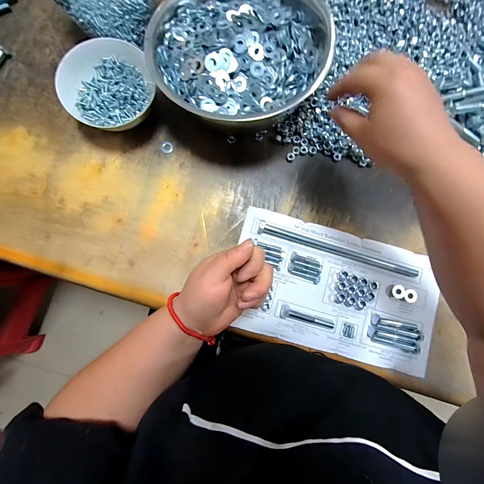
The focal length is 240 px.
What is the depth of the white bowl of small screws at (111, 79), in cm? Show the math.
Endpoints: (54, 86), (155, 86)
True size ≈ 15.3 cm
Size in pixels = 155 − 54 = 101 px
Depth = focal length × true size ÷ size in pixels = 240 × 15.3 ÷ 101 = 36.4 cm
